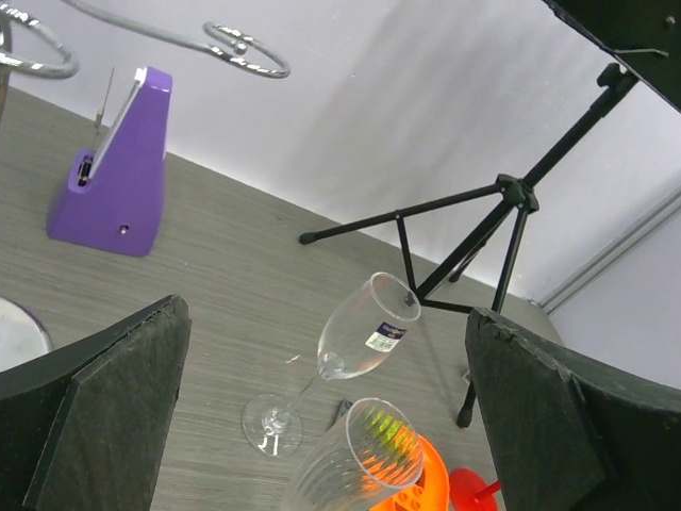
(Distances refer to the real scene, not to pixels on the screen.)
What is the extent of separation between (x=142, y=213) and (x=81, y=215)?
5.9 cm

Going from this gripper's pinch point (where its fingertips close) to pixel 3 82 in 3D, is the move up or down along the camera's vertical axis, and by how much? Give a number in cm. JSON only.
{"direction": "up", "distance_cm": 11.2}

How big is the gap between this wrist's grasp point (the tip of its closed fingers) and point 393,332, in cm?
21.1

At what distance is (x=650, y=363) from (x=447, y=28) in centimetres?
72.5

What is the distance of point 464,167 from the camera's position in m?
0.831

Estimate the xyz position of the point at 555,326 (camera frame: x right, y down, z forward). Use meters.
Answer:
(0.507, 0.166, 1.079)

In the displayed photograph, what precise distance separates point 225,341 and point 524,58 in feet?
2.001

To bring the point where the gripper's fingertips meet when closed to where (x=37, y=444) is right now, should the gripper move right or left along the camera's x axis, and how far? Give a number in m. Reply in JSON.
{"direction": "left", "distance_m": 0.044}

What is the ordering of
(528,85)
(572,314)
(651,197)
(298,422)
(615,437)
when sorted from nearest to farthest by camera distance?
(615,437), (298,422), (528,85), (651,197), (572,314)

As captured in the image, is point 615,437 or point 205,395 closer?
point 615,437

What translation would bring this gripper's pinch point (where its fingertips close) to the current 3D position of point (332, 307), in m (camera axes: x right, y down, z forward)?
(-0.008, 0.055, 0.514)

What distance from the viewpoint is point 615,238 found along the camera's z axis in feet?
3.279

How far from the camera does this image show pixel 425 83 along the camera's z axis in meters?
0.719

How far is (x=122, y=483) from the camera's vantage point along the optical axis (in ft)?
0.331

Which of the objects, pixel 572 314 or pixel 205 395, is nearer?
pixel 205 395

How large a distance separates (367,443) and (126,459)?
0.205m

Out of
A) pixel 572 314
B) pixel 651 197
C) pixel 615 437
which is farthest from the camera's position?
pixel 572 314

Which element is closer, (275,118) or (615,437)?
(615,437)

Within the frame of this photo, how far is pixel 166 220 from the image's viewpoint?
1.979ft

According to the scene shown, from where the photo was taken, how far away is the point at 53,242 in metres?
0.485

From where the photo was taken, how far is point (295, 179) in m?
0.799

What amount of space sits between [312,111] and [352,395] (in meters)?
0.434

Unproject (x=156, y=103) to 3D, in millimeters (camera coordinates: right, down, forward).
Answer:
(-176, -145, 437)

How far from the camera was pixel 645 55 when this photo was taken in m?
0.475

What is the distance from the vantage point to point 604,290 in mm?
1006

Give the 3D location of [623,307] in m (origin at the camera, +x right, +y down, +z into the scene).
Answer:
(0.593, 0.108, 0.960)

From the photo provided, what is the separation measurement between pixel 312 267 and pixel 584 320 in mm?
680
